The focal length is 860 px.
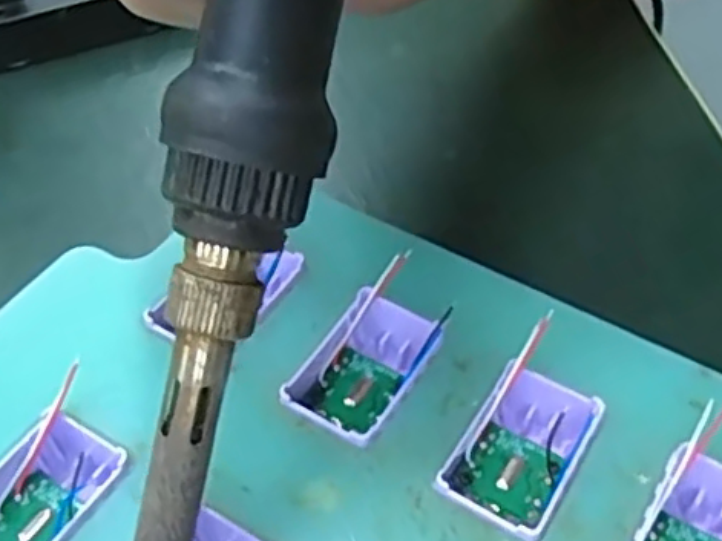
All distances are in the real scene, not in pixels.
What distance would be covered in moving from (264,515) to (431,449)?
3.2 cm

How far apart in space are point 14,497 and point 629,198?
177mm

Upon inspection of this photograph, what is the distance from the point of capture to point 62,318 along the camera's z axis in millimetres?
166

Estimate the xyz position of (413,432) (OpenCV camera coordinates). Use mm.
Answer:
(9, 29, 153)

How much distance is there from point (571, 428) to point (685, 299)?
70 millimetres

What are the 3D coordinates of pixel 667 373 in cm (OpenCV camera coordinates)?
(5.7, 1.9, 16.5)

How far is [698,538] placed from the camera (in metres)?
0.150

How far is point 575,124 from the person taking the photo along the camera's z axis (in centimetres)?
26.1

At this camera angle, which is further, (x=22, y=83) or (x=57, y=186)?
(x=22, y=83)

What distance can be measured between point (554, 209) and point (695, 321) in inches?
2.01

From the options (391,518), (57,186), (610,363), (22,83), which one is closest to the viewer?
(391,518)

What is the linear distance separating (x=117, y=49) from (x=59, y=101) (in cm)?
2.9

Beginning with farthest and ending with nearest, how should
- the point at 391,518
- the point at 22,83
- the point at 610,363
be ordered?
the point at 22,83 > the point at 610,363 > the point at 391,518

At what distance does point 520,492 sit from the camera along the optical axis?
15.5 centimetres

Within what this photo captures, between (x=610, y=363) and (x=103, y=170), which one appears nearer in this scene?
(x=610, y=363)

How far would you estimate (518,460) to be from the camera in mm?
159

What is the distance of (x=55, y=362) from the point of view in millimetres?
158

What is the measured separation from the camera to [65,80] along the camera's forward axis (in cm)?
27.0

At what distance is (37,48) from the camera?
267mm

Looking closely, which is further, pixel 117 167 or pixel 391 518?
pixel 117 167

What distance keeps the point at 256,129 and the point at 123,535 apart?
71 mm

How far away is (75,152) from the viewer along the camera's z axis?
24.6 centimetres

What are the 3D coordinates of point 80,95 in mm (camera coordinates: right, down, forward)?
(-87, -54, 264)
